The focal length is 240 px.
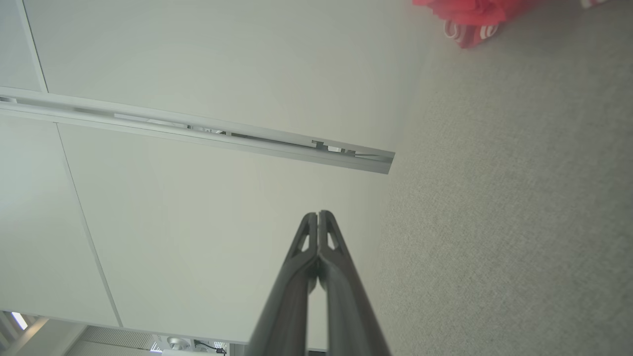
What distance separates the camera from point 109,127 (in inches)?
24.27

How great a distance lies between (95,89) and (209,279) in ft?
2.184

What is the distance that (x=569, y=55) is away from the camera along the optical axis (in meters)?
0.134

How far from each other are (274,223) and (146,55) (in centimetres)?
54.7

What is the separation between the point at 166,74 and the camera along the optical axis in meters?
0.574

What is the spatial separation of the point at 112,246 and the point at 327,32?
92.3 cm

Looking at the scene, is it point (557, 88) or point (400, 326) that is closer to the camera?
point (557, 88)

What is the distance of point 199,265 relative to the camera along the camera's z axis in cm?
82.4

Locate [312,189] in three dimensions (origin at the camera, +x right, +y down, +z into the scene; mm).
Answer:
(-5, 42, 704)

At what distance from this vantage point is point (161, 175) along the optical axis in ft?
2.242

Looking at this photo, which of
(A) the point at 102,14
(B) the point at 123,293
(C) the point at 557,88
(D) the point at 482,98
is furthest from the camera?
(B) the point at 123,293

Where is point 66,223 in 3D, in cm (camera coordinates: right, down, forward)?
(-78.4, 15.4, 73.2)

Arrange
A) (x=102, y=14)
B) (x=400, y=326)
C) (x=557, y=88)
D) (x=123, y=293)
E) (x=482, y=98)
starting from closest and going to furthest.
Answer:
(x=557, y=88) → (x=482, y=98) → (x=400, y=326) → (x=102, y=14) → (x=123, y=293)

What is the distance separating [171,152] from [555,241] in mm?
749

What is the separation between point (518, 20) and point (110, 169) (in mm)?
890

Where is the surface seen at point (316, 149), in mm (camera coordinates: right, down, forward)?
(6, -70, 654)

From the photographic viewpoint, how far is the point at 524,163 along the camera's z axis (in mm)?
155

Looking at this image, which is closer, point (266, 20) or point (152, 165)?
point (266, 20)

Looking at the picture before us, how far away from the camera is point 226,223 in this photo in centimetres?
75.1

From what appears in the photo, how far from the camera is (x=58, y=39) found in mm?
527

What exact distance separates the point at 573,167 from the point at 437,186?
135 mm

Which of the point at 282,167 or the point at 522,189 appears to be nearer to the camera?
the point at 522,189

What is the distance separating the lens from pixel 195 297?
0.888m
